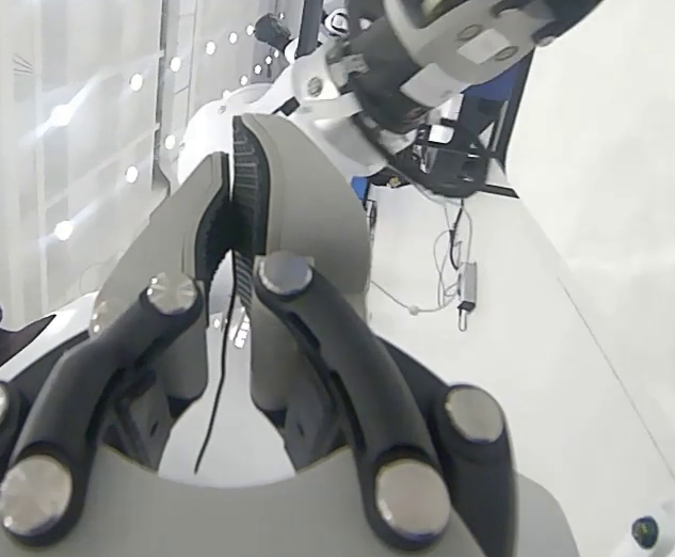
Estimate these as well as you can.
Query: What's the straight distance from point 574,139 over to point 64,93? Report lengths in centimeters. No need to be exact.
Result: 505 centimeters
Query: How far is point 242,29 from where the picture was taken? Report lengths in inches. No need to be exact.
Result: 246 inches
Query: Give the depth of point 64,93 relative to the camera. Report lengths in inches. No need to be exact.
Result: 176 inches
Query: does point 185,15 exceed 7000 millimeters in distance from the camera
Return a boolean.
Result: false
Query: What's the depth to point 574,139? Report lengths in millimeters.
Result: 664 millimeters
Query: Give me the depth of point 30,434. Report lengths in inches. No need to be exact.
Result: 3 inches
